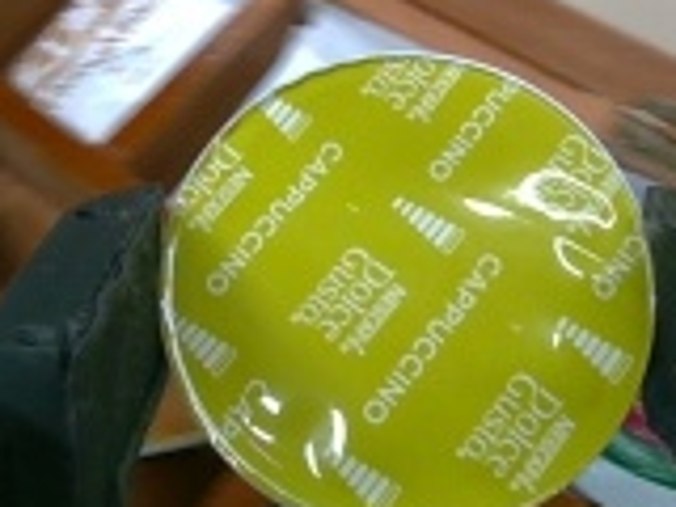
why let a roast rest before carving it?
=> Resting helps the meat hold on to its juices when it's cut.
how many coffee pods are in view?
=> There is one coffee pod in view.
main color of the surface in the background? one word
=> Brown
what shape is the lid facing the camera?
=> The lid is round.
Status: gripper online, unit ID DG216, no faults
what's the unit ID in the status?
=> The unit ID is DG216.
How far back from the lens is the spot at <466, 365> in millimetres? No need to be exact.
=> 86 mm.
